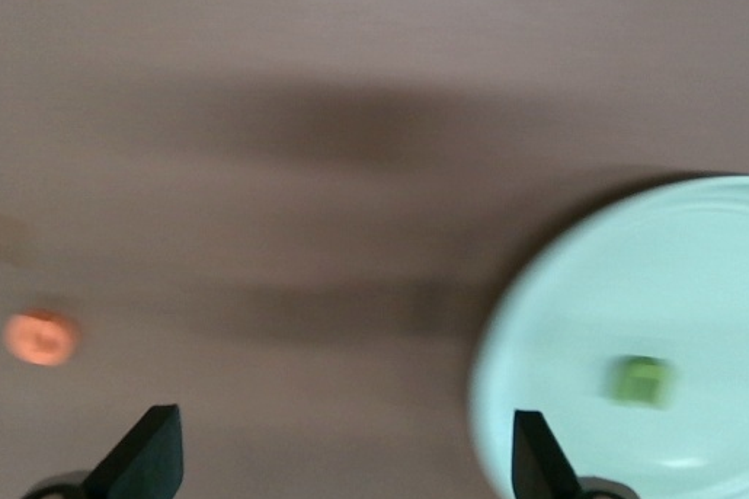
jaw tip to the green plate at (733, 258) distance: 18.7 cm
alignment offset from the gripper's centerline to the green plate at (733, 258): right: 16.4 cm; up: 3.1 cm
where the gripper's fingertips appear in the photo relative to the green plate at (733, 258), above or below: below
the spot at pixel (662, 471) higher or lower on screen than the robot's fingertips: lower
